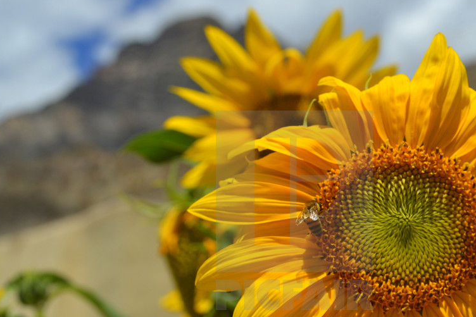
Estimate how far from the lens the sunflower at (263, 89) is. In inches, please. Around 18.0 inches
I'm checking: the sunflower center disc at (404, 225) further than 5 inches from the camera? Yes
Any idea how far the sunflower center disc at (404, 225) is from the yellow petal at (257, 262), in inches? Around 2.4 inches
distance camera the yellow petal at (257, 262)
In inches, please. Around 10.1 inches
